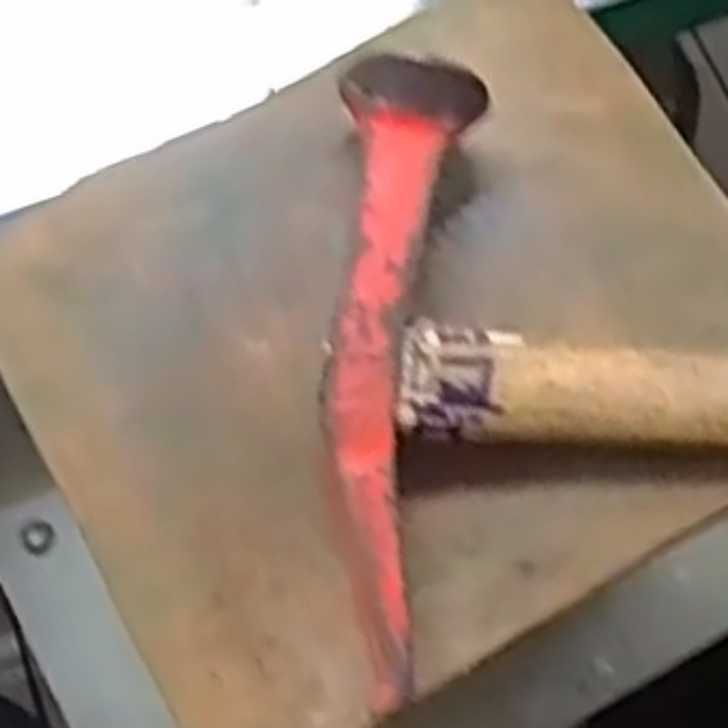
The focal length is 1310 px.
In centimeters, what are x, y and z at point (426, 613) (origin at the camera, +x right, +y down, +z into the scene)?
(1.4, 5.7, 30.5)

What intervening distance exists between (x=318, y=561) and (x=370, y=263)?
70 millimetres

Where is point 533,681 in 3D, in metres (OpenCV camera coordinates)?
(0.058, 0.109, 0.455)

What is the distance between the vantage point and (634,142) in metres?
0.340

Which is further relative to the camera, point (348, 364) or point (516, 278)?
point (516, 278)

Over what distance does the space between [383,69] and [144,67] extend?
106 millimetres

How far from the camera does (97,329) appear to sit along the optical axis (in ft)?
1.047

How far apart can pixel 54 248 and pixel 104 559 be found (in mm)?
78

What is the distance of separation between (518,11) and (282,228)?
0.088m

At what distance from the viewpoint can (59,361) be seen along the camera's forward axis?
31.6cm

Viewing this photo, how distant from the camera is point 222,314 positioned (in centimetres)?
32.4

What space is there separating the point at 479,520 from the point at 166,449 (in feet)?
0.250

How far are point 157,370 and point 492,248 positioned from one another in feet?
0.290

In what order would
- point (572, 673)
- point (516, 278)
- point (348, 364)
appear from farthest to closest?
1. point (572, 673)
2. point (516, 278)
3. point (348, 364)

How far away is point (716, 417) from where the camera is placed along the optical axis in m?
0.302

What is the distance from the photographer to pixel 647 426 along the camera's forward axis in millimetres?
301

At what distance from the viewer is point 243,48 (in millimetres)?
386

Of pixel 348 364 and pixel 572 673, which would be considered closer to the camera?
pixel 348 364

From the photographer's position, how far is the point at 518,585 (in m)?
0.306

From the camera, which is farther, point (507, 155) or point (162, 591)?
point (507, 155)

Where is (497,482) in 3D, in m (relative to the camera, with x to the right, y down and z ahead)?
(0.031, 0.028, 0.311)

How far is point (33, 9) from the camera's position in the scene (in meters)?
0.390

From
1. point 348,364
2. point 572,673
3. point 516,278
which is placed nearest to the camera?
point 348,364
